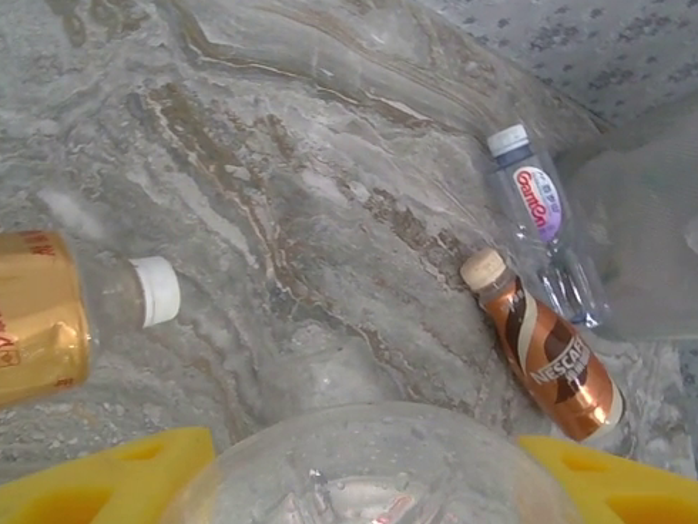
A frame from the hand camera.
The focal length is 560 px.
Distance from the brown coffee bottle at (551,365) to the purple label at (542,218)?
1) 846 mm
2) 119 mm
3) 440 mm
4) 228 mm

2) 119 mm

Which is the far one, the brown coffee bottle at (551,365) or the spot at pixel (670,396)?
1) the spot at pixel (670,396)
2) the brown coffee bottle at (551,365)

1) the spot at pixel (670,396)

Please compute the straight-line distance between the spot at pixel (455,403) and the spot at pixel (430,118).
1) 227 mm
2) 487 mm

1) 227 mm

Need the closer of the spot at pixel (77,312) and the purple label at (542,218) to the camera.
1) the purple label at (542,218)
2) the spot at pixel (77,312)

2) the spot at pixel (77,312)

What depth does the camera see the spot at pixel (443,286) at?
1) 288 mm
2) 196 mm
3) 424 mm

3) 424 mm

What distance is the spot at pixel (430,118) from the camera at?
1) 937 mm
2) 457 mm

2) 457 mm

